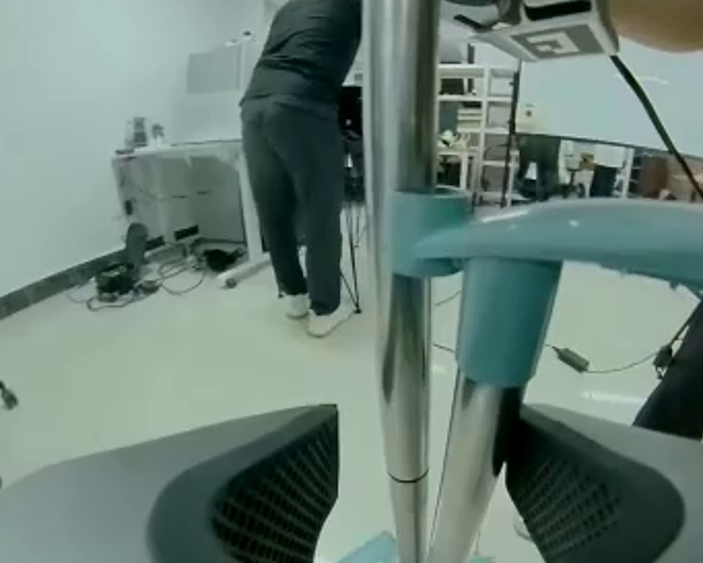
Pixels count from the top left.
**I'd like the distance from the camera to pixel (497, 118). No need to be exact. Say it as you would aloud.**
Three hundred sixty-seven centimetres

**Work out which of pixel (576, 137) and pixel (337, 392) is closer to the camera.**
Pixel (337, 392)

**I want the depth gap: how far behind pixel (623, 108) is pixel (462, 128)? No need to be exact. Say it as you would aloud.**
Two hundred sixty-six centimetres

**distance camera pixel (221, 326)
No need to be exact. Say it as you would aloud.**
One hundred forty centimetres

